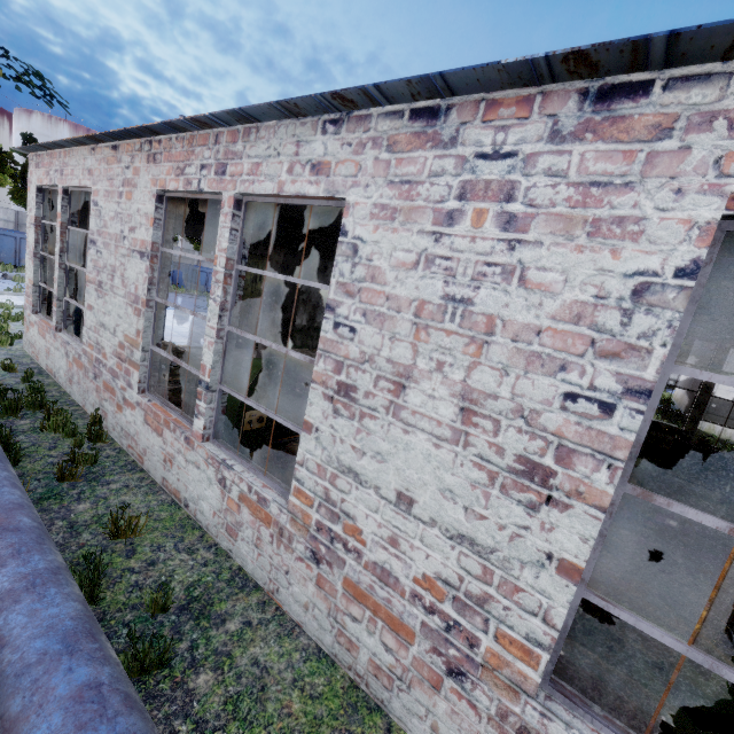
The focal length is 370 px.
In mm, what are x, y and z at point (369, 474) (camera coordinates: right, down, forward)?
(25, 949, 3248)

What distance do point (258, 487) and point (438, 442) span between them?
2377 millimetres

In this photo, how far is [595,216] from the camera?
86.2 inches

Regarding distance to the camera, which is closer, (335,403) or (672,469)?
(335,403)

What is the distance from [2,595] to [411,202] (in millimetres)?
3783

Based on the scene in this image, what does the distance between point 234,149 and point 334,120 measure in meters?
1.53

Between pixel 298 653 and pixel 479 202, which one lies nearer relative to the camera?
pixel 479 202

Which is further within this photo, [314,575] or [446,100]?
[314,575]

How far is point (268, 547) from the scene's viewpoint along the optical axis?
4117mm

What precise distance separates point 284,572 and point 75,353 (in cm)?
684

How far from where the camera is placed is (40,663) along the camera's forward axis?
1926mm

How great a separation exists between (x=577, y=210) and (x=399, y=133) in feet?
5.07

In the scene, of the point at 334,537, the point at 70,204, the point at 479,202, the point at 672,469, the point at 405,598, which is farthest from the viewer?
the point at 672,469

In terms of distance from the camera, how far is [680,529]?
775 cm

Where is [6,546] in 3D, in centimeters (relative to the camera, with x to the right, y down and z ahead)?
(-250, 124, 254)

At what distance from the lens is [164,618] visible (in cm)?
362

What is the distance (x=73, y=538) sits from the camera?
4316 mm

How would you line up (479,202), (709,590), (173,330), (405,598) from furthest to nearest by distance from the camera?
(173,330), (709,590), (405,598), (479,202)

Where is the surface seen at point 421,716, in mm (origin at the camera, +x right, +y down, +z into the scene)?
(449, 2879, 3025)

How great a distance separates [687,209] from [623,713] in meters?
4.60

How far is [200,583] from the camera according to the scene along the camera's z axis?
410 cm

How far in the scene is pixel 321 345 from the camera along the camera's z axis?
11.6 feet

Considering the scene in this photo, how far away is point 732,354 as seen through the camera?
1786 centimetres
